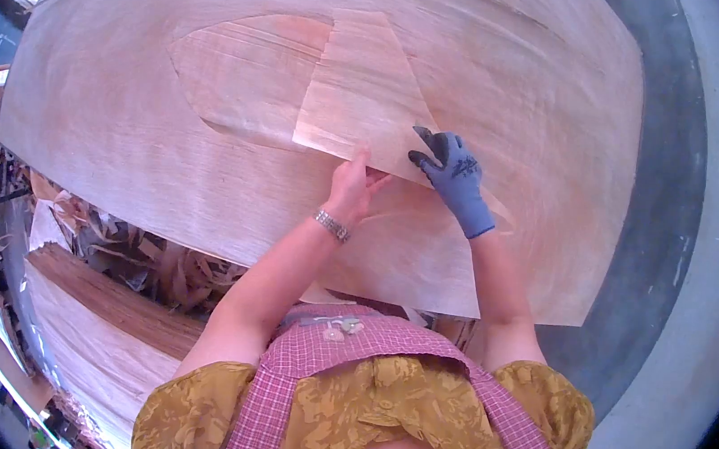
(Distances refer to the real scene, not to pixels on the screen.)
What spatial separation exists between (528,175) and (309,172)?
1.641 feet

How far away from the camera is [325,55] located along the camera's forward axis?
428 millimetres

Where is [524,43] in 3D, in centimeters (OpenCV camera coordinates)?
(41.8, -43.8, 48.2)

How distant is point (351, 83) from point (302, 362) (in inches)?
17.38

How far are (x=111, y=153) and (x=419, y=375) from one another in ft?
2.29

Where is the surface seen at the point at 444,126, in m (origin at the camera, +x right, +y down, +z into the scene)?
(0.166, -0.188, 0.496)

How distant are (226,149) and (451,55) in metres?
0.48

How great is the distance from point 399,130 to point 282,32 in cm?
29.5

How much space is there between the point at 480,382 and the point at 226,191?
50.1cm

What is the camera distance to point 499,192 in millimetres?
557

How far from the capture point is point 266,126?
448 mm

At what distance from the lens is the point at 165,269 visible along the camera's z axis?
1122 millimetres

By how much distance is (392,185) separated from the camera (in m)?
0.51

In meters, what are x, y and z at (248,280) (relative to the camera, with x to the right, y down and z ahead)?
(-0.147, 0.076, 0.340)

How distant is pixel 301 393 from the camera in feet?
0.61

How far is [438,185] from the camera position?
433 millimetres

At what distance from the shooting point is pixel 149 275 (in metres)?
1.12

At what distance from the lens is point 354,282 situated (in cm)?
56.9
